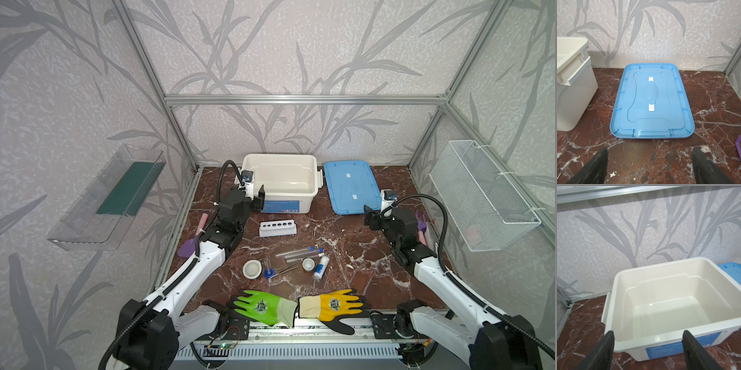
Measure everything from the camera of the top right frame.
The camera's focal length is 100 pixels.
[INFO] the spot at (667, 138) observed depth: 11.1 in.
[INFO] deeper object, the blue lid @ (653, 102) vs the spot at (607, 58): The spot at (607, 58).
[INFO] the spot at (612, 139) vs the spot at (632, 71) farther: The spot at (632, 71).
